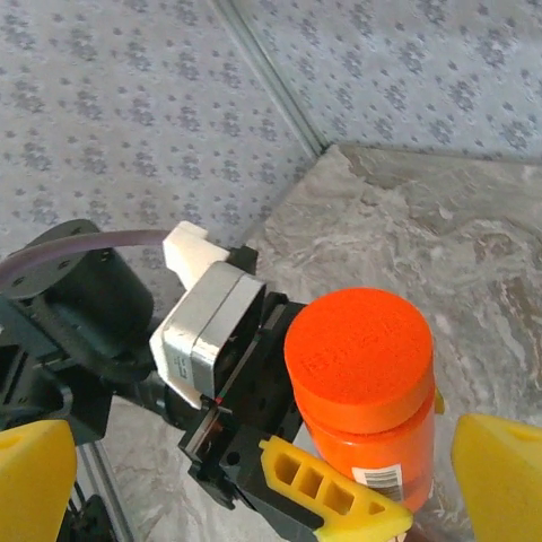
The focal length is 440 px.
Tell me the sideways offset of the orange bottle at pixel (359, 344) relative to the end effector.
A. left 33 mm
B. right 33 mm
B
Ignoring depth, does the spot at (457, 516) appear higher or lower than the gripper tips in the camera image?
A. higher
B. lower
B
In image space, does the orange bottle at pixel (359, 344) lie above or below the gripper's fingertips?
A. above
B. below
A
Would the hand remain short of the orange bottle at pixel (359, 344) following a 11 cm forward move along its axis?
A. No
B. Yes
A
